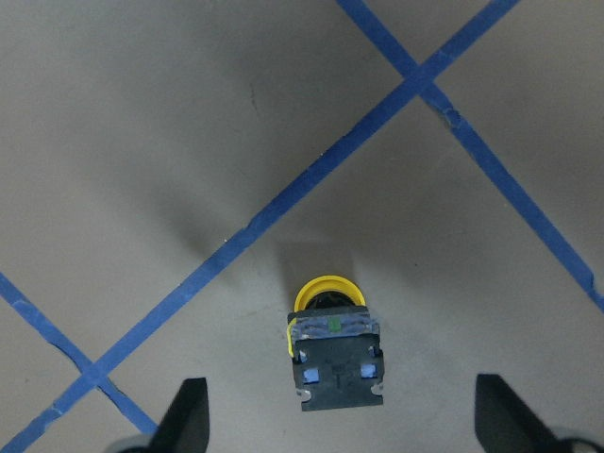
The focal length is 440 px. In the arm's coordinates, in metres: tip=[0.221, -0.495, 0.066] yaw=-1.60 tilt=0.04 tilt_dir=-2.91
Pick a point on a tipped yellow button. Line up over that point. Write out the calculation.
Tipped yellow button: at (332, 344)
Spot straight below the gripper: (335, 370)
Gap right in the picture ≈ -0.001 m
Gap up in the picture ≈ 0.011 m
Picture right, in the arm's axes = (cos(yaw), sin(yaw)) = (cos(-1.60), sin(-1.60)) = (-0.029, -1.000)
Picture up, in the arm's axes = (-sin(yaw), cos(yaw)) = (1.000, -0.029)
Move = gap right × picture right + gap up × picture up = -0.001 × (-0.029, -1.000) + 0.011 × (1.000, -0.029) = (0.011, 0.001) m
Goal = tip + move = (0.221, -0.495) + (0.011, 0.001) = (0.232, -0.494) m
Distance to move = √(0.011² + 0.001²) = 0.011 m
Lined up before the move (within 0.02 m)? 0.011 < 0.02, so yes
